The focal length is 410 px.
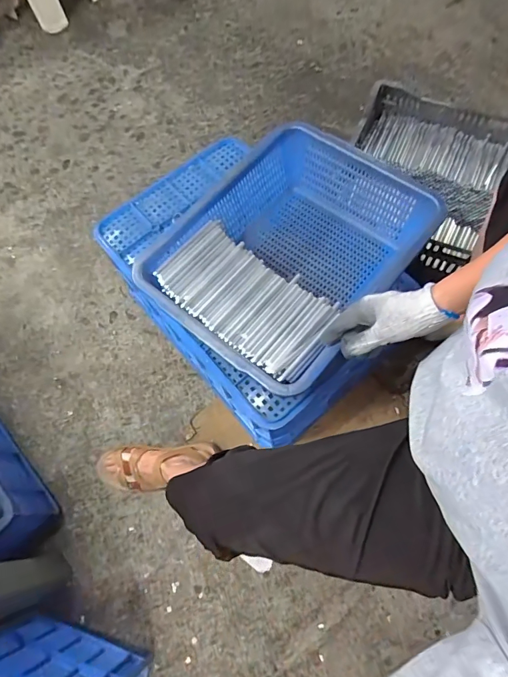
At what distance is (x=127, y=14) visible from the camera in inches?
66.83

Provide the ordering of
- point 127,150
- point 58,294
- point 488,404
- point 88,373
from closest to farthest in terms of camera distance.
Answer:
1. point 488,404
2. point 88,373
3. point 58,294
4. point 127,150

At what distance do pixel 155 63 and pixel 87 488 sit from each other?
147.8cm

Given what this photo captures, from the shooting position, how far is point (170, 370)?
100.6 cm

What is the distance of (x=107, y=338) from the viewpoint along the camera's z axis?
1044 mm

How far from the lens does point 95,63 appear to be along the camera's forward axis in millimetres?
1520

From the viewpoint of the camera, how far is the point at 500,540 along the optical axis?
0.200 meters

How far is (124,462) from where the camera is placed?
0.843 meters

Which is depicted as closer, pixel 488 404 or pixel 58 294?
pixel 488 404

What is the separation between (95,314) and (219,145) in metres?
0.529

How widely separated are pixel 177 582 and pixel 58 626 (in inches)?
8.70

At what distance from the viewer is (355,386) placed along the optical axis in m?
0.945

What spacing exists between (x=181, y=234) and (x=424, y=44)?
1366 mm

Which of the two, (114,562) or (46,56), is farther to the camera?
(46,56)

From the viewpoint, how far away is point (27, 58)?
1.554 m

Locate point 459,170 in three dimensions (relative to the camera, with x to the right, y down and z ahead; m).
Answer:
(0.502, -0.412, 1.005)

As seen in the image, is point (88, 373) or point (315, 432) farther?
point (88, 373)

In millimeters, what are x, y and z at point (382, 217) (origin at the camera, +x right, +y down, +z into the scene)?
(245, -231, 783)

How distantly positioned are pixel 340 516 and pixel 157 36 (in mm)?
1866

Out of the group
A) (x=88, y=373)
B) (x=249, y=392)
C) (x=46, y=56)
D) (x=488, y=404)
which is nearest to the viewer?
(x=488, y=404)

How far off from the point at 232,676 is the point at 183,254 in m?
0.776

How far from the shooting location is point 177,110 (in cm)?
138.8

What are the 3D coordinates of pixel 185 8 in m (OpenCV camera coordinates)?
(-0.278, -1.328, 1.654)
